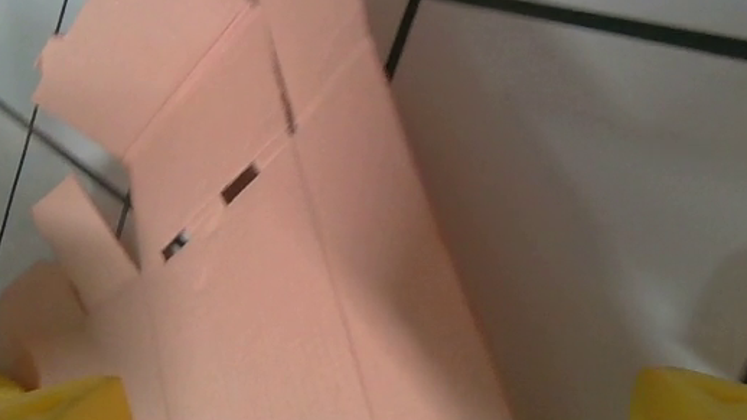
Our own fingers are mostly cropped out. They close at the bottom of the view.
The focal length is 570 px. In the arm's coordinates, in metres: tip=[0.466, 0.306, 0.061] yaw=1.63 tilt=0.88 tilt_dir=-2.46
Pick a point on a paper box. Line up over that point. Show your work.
Paper box: at (289, 335)
Where the gripper would land: (488, 375)
Offset right in the picture ≈ -0.057 m
Offset up in the picture ≈ 0.008 m
Picture right, in the arm's axes = (cos(yaw), sin(yaw)) = (cos(1.63), sin(1.63)) = (-0.059, 0.998)
Picture up, in the arm's axes = (-sin(yaw), cos(yaw)) = (-0.998, -0.059)
Move = offset right × picture right + offset up × picture up = -0.057 × (-0.059, 0.998) + 0.008 × (-0.998, -0.059) = (-0.005, -0.057) m
Target = tip + move = (0.466, 0.306) + (-0.005, -0.057) = (0.461, 0.249) m
Length of the move = √((-0.005)² + (-0.057)²) = 0.057 m
Lined up before the move (within 0.02 m)? 0.057 ≥ 0.02, so no
